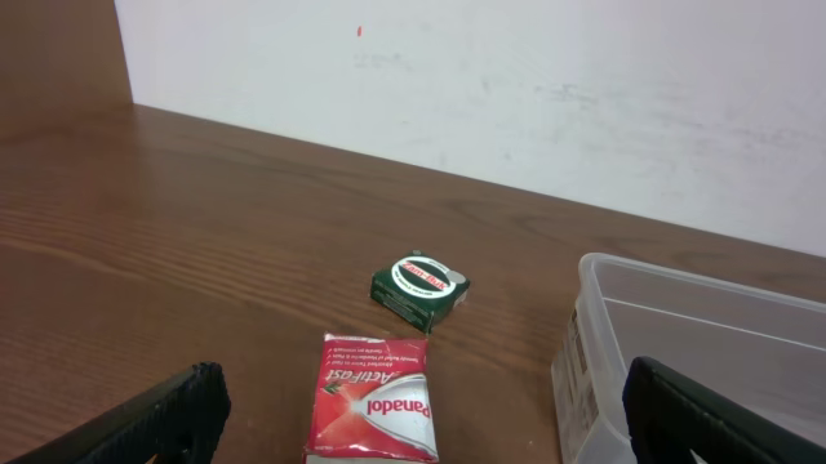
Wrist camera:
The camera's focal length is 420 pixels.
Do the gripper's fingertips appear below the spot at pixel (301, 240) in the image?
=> Yes.
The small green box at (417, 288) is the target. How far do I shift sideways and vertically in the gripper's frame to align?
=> 0.001 m to the right; 0.119 m down.
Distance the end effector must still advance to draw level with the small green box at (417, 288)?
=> About 0.218 m.
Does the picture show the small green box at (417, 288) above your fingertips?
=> Yes.
